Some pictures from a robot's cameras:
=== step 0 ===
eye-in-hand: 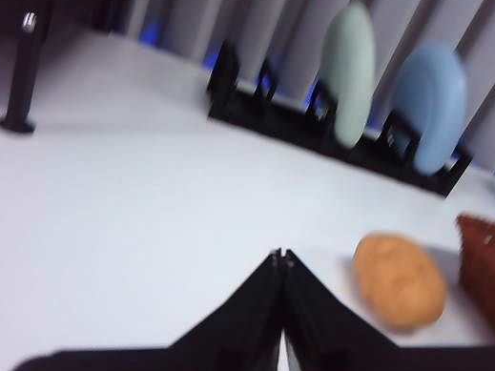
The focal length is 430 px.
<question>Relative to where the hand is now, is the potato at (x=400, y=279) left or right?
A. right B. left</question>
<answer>A</answer>
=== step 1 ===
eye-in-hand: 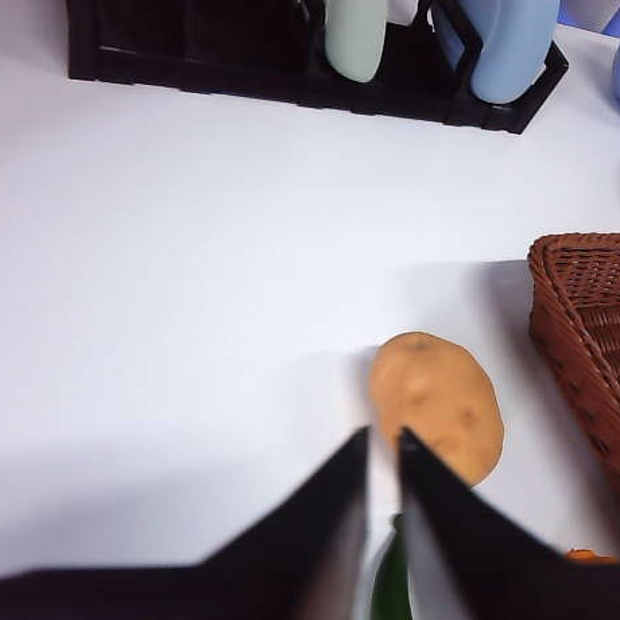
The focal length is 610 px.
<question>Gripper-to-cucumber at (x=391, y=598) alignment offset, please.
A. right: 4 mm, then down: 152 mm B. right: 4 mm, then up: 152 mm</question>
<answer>A</answer>
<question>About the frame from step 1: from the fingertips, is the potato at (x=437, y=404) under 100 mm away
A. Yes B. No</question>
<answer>B</answer>
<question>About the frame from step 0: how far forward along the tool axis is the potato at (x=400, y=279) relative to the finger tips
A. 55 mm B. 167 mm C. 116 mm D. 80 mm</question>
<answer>B</answer>
